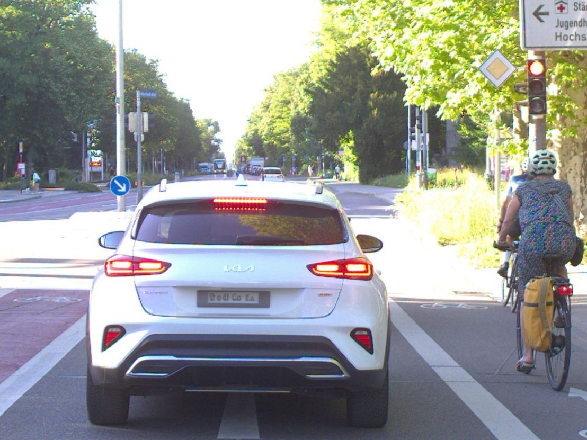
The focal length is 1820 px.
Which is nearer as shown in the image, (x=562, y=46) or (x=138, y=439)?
(x=138, y=439)

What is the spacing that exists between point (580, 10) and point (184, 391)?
17157mm

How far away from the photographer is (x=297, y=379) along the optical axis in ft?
33.6

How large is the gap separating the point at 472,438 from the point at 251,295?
164 centimetres

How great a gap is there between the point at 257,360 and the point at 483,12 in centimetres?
1913

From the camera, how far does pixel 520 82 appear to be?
2651cm

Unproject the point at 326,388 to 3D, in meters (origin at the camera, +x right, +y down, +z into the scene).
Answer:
(0.18, 0.95, 10.26)

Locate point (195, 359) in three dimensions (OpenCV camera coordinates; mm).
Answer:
(-556, 787, 10270)

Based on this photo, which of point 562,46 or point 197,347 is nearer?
point 197,347

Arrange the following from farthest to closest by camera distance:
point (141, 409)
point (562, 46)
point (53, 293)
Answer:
point (562, 46)
point (53, 293)
point (141, 409)

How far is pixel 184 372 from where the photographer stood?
33.6ft

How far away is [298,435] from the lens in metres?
10.8

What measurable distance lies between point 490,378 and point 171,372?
174 inches

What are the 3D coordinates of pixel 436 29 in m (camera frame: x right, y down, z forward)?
(2.27, -3.00, 28.82)

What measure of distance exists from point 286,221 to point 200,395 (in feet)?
3.71

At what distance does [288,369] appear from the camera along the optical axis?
404 inches

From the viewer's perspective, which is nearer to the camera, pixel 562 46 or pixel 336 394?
pixel 336 394

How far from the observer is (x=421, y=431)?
1102 centimetres

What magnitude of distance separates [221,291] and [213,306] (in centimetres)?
10

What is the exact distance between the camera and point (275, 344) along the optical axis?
33.7 ft

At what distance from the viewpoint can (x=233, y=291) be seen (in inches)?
403

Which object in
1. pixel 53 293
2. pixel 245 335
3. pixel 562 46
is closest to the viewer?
pixel 245 335

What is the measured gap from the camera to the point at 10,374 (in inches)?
541
